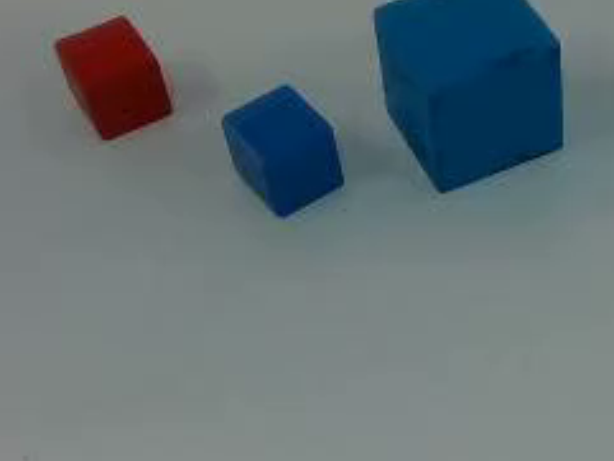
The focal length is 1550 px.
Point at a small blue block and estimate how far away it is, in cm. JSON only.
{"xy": [278, 146], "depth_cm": 52.7}
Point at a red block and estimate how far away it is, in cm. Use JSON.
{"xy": [113, 77], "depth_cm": 55.8}
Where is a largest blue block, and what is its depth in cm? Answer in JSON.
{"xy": [470, 77], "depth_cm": 51.3}
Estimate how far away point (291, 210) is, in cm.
54.3
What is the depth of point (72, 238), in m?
0.54
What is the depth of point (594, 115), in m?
0.57
